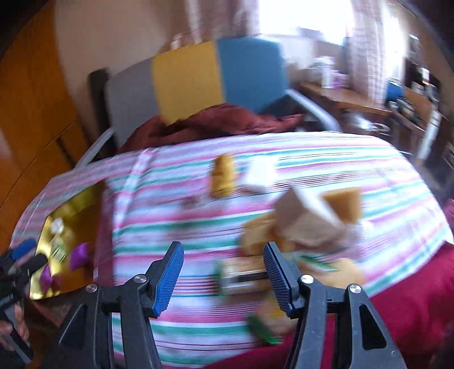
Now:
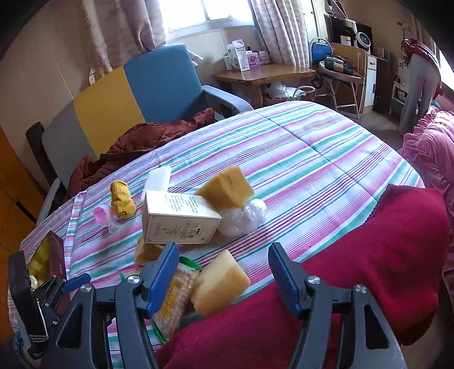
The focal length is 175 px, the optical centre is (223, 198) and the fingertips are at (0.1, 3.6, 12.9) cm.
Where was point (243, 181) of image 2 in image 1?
[359, 202]
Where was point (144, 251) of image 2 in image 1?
[265, 239]
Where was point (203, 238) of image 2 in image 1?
[318, 242]
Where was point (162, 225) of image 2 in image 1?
[309, 222]
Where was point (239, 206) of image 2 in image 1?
[353, 222]
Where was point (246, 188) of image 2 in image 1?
[359, 209]
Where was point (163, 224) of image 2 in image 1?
[310, 221]
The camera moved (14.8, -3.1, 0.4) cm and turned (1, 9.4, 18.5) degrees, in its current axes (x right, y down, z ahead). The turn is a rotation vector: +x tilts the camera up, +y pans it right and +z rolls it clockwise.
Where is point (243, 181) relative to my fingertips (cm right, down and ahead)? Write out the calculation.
In image 1: (359, 202)
Lens distortion: too large to triangulate
Estimated depth: about 24.3 cm
Right of the camera = (x - centre x) * depth / focal length = (243 - 223) * 24.3 / 175 = 2.8 cm
Down from the camera = (y - centre y) * depth / focal length = (181 - 198) * 24.3 / 175 = -2.4 cm
Offset = (right, down, depth) - fingertips = (2.8, -2.4, 24.3) - (0.1, 3.6, 12.9) = (2.7, -6.0, 11.4) cm
Between the fingers? no
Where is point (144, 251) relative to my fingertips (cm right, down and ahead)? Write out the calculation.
In image 1: (265, 239)
Lens distortion: too large to triangulate
Estimated depth: about 22.2 cm
Right of the camera: about -11.2 cm
Down from the camera: about 7.5 cm
Offset = (right, down, depth) - fingertips = (-11.2, 7.5, 22.2) - (0.1, 3.6, 12.9) = (-11.3, 3.9, 9.3) cm
Between the fingers? no
